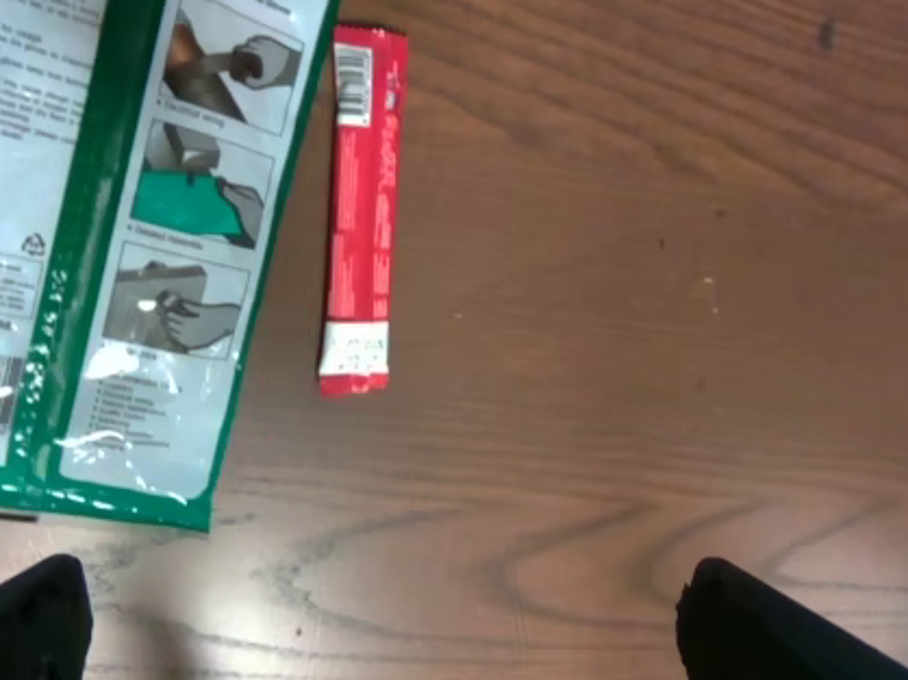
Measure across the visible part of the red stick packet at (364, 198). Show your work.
Real size ≈ 15.6 cm
Edge pixels: (356, 391), (372, 26)
Apparent size = √((372 − 356)² + (391 − 26)²) = 365 px
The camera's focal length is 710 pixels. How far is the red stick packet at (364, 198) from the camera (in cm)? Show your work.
Distance from the camera = focal length × real size ÷ apparent size = 710 × 15.6 ÷ 365 = 30.3 cm
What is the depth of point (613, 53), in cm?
33.3
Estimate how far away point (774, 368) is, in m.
0.402
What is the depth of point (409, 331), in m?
0.330
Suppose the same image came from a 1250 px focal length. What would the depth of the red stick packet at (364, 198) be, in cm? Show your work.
Distance from the camera = focal length × real size ÷ apparent size = 1250 × 15.6 ÷ 365 = 53.4 cm
